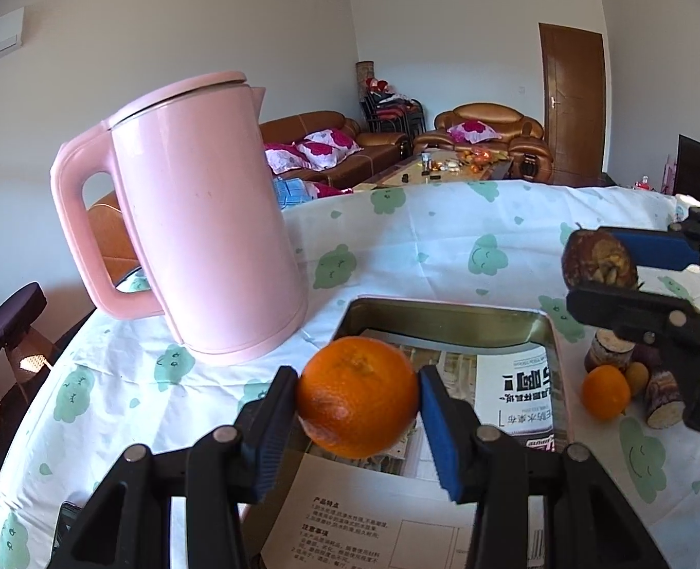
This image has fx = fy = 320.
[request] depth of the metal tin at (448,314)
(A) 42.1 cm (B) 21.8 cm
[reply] (B)
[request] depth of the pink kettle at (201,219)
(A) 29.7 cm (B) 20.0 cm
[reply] (B)
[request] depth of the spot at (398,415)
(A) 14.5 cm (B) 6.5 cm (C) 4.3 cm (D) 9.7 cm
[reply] (D)
